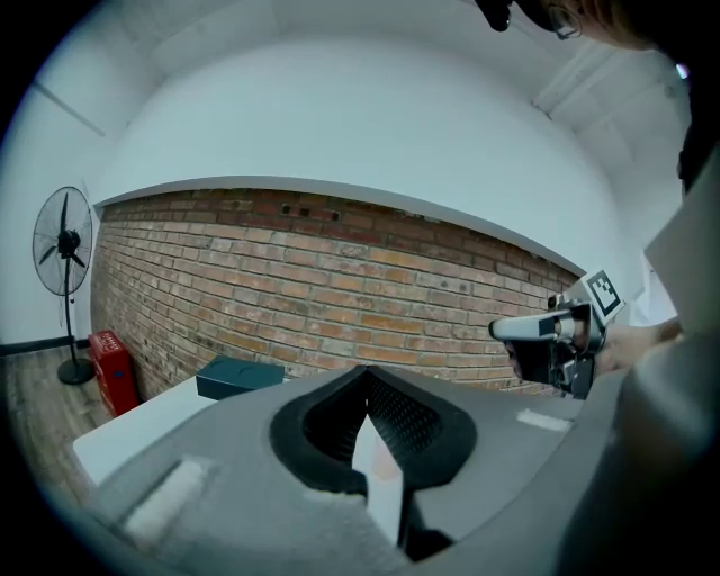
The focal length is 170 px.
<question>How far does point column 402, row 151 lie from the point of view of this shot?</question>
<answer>about 0.465 metres</answer>
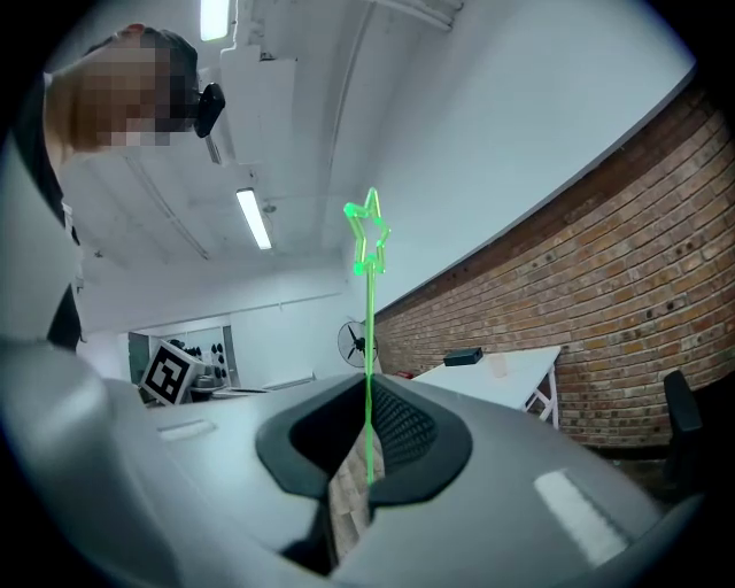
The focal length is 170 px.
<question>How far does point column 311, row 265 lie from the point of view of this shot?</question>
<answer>about 3.492 metres</answer>
